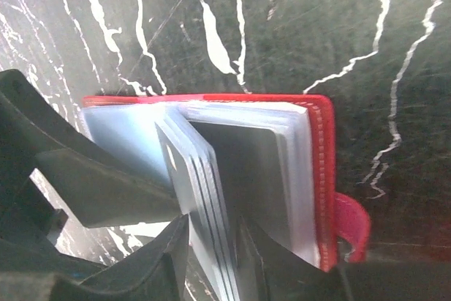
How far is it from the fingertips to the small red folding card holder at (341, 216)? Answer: The small red folding card holder at (341, 216) is 62 mm away.
